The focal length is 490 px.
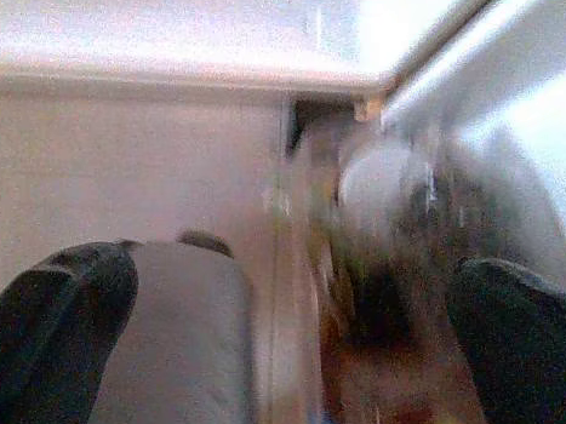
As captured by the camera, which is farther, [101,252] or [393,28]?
[393,28]

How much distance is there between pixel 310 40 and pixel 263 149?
0.445 feet

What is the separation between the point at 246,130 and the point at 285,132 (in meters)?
0.046

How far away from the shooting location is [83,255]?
8.4 cm

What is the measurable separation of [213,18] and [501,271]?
0.465 meters

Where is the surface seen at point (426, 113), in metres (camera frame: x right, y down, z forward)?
(0.101, -0.070, 0.360)

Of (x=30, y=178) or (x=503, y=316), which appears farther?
(x=30, y=178)

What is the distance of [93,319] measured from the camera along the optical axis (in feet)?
0.262

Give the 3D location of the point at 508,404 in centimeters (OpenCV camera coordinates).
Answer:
(3.8, 3.2, 8.3)

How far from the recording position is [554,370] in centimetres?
7.3

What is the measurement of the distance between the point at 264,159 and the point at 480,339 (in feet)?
1.640

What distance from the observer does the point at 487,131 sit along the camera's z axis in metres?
0.334

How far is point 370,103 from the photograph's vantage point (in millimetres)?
533

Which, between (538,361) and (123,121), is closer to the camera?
(538,361)

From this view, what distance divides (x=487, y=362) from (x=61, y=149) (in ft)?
1.813

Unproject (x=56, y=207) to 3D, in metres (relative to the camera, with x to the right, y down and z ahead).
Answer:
(-0.258, -0.005, 0.543)

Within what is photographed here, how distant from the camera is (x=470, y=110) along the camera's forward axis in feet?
1.114

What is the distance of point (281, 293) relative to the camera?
580 mm

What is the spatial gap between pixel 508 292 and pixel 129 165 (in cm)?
52.6

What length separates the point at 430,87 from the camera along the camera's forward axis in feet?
1.140

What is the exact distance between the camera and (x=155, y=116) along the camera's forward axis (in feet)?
1.861
